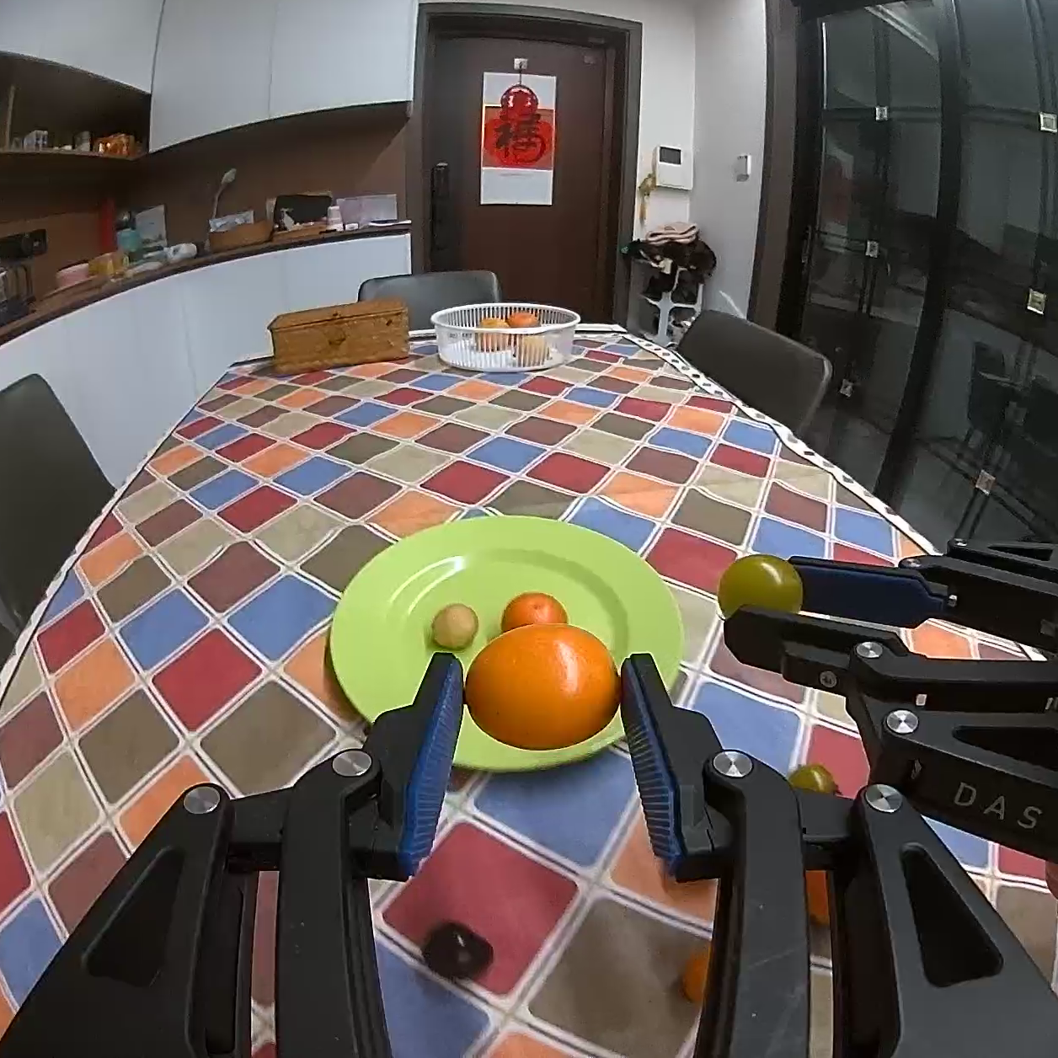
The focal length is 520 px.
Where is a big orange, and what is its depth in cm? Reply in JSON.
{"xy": [543, 686], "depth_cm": 11.1}
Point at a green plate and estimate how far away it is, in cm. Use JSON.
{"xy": [413, 587], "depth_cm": 35.5}
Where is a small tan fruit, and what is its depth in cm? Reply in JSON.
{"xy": [455, 625], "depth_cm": 30.5}
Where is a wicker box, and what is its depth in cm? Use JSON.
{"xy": [339, 334], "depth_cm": 82.1}
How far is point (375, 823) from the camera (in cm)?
6.9
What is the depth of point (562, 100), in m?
1.753
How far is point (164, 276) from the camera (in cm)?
127.8
